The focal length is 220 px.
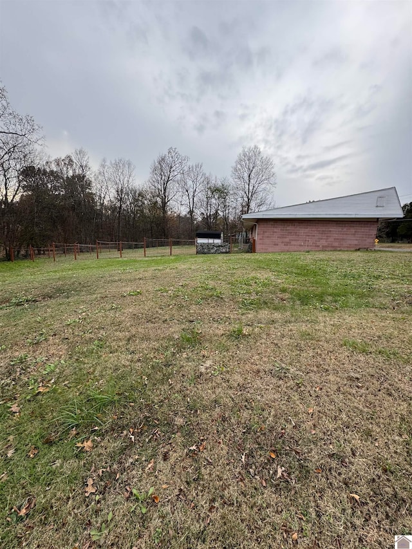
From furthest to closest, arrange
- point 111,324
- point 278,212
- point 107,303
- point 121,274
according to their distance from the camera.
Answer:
point 278,212
point 121,274
point 107,303
point 111,324

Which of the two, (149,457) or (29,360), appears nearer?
(149,457)

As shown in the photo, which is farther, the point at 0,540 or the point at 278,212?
the point at 278,212

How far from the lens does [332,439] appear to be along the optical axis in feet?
5.33

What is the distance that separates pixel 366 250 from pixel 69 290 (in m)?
14.8

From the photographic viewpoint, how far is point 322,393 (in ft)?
6.68

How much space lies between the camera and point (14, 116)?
12.9 metres

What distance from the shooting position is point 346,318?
3.48 metres

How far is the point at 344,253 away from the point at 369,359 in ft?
31.3

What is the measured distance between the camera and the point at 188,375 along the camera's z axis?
2.37 metres

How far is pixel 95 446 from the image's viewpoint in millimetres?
1678

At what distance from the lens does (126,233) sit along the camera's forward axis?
105 feet

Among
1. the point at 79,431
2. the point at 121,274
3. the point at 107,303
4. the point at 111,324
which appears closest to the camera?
the point at 79,431

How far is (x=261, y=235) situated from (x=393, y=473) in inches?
505

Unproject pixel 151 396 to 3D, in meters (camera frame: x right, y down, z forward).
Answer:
(-0.53, 1.19, 2.10)

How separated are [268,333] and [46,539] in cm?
270

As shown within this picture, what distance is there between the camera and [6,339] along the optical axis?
3.26m

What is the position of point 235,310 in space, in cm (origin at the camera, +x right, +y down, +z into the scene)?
(54, 66, 397)

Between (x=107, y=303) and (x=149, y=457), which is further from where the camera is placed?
(x=107, y=303)

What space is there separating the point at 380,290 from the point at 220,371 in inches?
166

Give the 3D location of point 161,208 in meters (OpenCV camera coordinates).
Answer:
(-6.63, -9.73, 32.00)

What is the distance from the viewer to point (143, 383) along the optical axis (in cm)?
226

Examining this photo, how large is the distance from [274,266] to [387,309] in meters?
3.82
